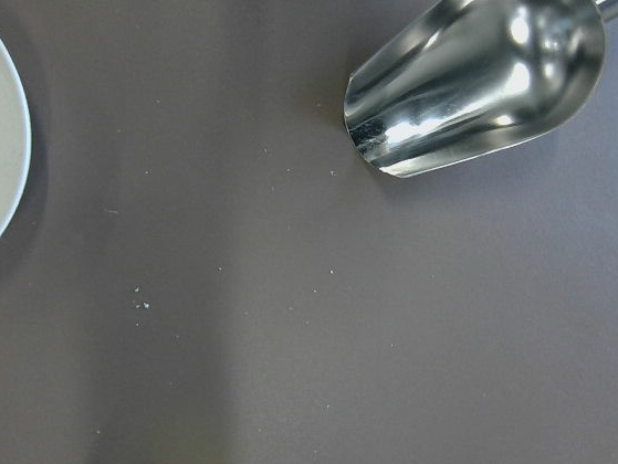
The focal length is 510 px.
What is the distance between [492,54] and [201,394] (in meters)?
0.270

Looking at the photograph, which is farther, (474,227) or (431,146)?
(474,227)

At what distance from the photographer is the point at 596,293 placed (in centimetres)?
33.0

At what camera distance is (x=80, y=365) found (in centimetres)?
32.3

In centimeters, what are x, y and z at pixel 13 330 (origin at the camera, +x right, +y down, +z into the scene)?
(-18.3, 6.1, 32.0)

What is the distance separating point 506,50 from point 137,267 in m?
0.255

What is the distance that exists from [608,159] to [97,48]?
32.7 centimetres

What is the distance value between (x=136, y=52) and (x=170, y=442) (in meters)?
0.245

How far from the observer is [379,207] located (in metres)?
0.321

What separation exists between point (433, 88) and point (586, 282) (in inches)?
6.35

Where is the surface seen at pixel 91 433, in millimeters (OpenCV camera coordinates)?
(-137, 127, 326)

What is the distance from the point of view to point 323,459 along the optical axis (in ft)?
1.092

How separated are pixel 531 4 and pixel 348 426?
0.904 ft

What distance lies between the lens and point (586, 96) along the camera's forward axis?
280 millimetres

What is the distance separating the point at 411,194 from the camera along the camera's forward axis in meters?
0.321

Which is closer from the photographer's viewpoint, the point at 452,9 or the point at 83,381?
the point at 452,9

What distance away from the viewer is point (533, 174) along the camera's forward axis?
1.059 feet

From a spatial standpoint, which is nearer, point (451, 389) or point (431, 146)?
point (431, 146)

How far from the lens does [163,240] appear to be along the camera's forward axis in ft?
1.045

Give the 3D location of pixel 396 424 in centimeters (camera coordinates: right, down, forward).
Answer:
(5.6, 12.4, 33.2)

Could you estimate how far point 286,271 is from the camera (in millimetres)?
322
